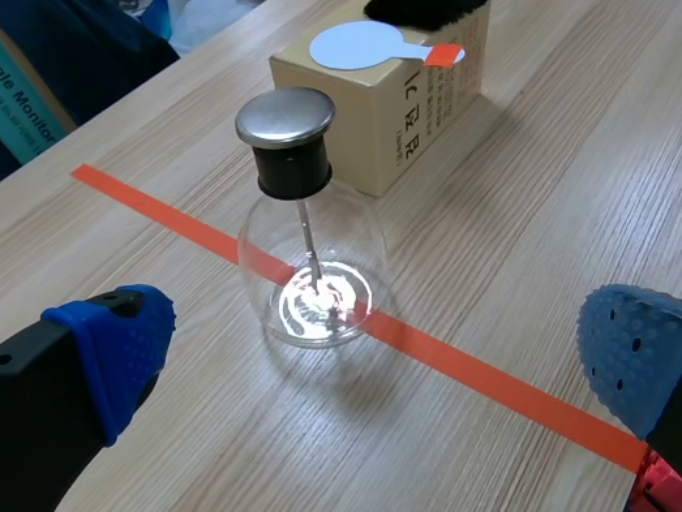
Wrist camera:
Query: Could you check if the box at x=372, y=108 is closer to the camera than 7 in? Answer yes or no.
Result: No.
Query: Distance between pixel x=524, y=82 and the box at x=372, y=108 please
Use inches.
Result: The distance is about 8.6 in.
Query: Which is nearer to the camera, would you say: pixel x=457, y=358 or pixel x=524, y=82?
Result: I'd say pixel x=457, y=358.
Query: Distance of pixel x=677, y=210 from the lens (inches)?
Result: Estimated at 14.8 in.
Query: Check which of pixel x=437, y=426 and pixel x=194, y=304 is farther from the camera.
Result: It would be pixel x=194, y=304.
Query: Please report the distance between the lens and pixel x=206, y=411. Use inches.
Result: It's about 12.5 in away.
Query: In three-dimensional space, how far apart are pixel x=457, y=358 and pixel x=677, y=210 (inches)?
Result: Close to 8.1 in.
